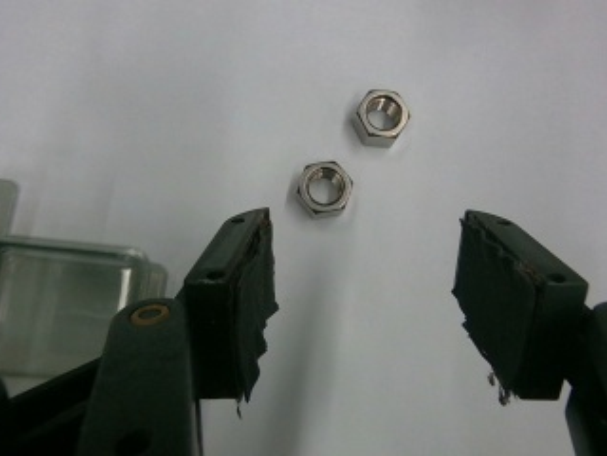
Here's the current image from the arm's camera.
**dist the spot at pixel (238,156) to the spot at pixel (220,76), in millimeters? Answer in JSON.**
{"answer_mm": 37}

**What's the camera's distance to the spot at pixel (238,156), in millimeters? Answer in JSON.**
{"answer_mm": 174}

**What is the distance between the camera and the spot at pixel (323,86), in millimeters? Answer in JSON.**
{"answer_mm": 180}

